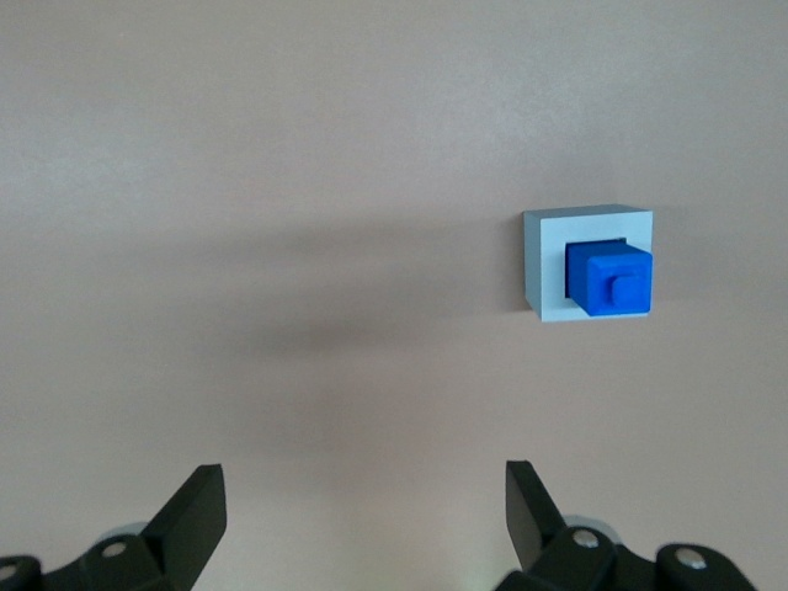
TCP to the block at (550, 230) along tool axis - 25.2cm
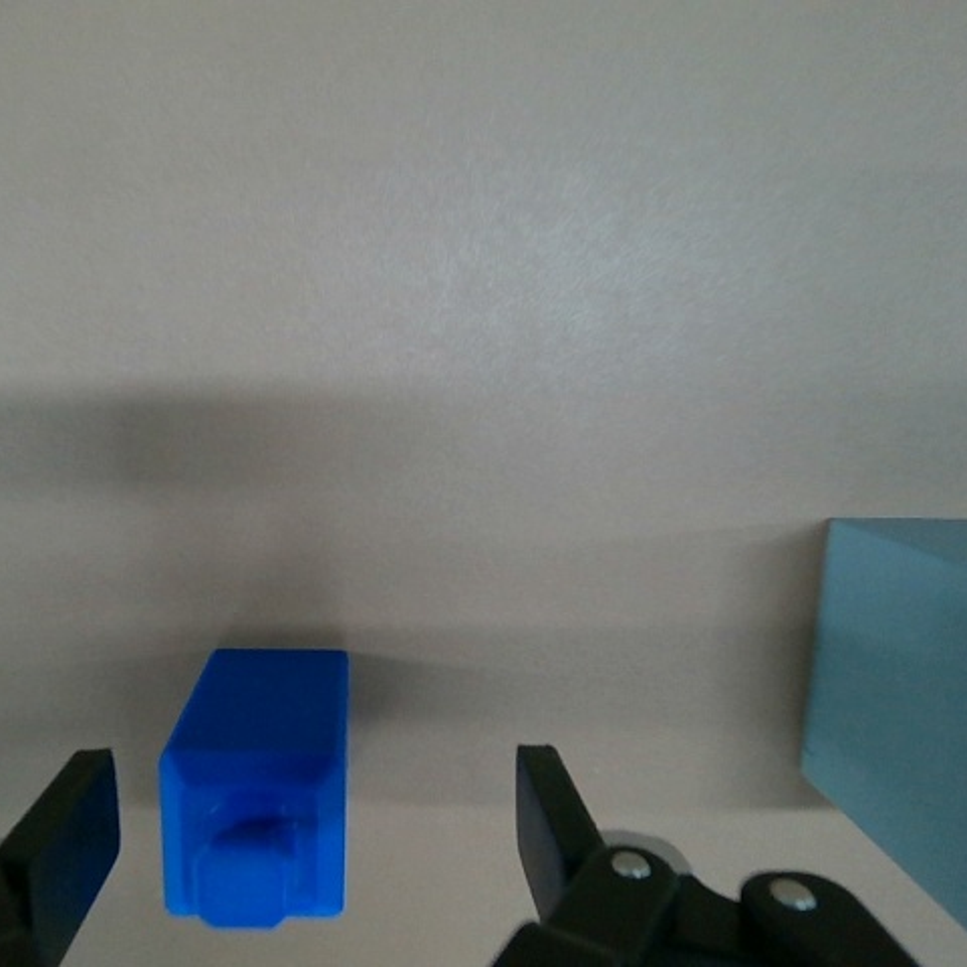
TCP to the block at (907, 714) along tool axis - 5.5cm
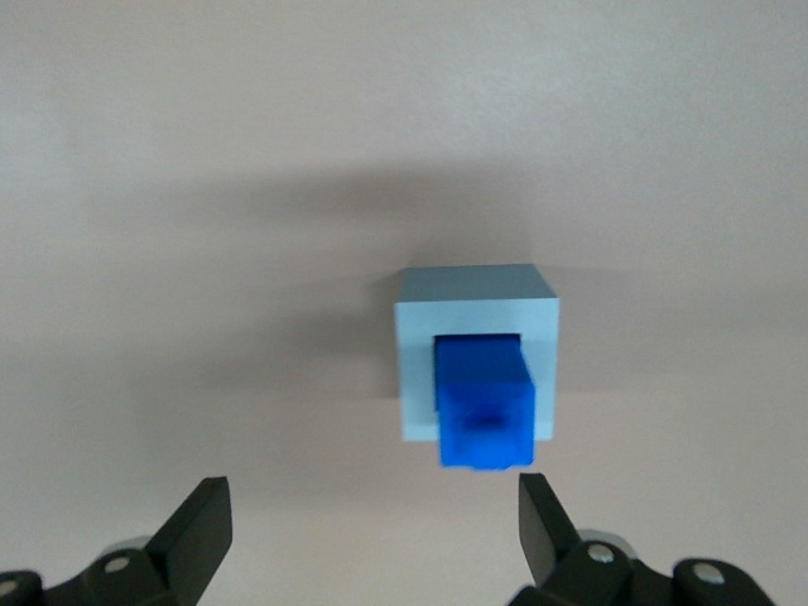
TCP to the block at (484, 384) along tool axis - 7.4cm
